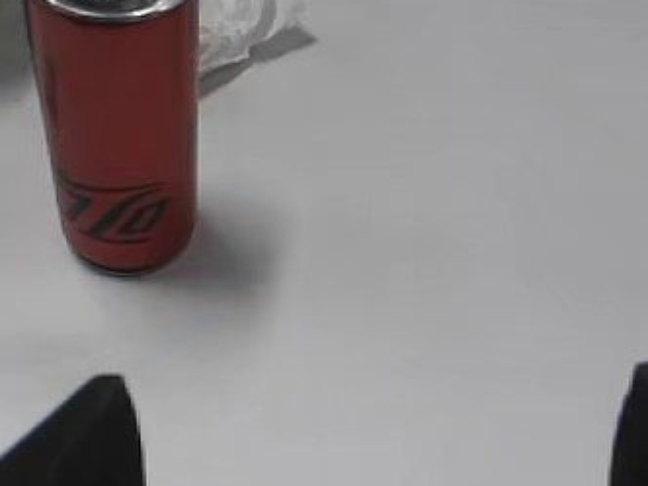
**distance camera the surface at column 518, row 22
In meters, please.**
The surface at column 518, row 22 sits about 0.536 m away.

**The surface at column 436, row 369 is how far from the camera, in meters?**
0.389 m, roughly.

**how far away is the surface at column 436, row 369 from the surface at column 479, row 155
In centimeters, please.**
approx 12.8 cm

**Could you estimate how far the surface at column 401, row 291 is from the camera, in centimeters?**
41.2 cm.

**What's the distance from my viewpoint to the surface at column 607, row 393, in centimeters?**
Roughly 39.1 cm from the viewpoint.

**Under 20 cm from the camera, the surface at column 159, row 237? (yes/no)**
no

